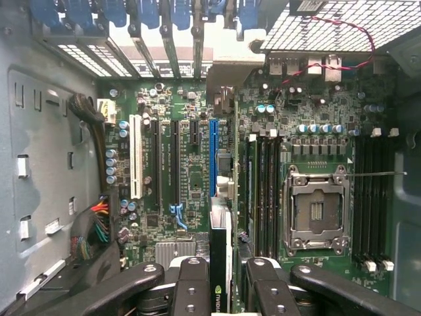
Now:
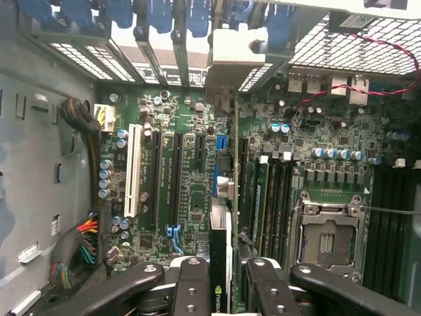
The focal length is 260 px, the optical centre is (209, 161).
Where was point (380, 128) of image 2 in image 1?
[357, 102]
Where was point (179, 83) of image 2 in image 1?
[172, 76]
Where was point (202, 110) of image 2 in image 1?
[194, 98]
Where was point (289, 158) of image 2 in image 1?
[275, 135]
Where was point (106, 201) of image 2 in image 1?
[113, 187]
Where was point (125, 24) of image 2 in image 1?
[120, 23]
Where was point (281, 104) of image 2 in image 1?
[265, 87]
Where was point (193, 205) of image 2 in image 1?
[192, 185]
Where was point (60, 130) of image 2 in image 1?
[70, 122]
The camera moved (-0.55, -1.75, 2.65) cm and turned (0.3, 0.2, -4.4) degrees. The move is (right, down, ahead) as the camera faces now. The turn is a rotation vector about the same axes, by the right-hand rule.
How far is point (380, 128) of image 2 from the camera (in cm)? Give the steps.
Match in image 1: (357, 102)
Lens distortion: small
Without the rotation = (357, 102) rotated by (-0.3, -0.2, 4.4) degrees = (360, 115)
Disparity in x = 360 - 380 = -20 px
Pixels from centre = 360 - 209 = 151 px
Depth = (focal length * move right - pixels from centre * move ahead) / disparity = (260 * (-0.55) - 151 * 2.65) / (-20) = (-143 - 400.15) / (-20) = -543.15 / (-20) = 27.2 cm
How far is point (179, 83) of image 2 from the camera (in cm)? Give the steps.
Match in image 1: (172, 76)
Lens distortion: small
Without the rotation = (172, 76) rotated by (-0.3, -0.2, 4.4) degrees = (178, 75)
Disparity in y = 75 - 83 = -8 px, too small to triangulate
Depth by eye ≈ 23.5 cm
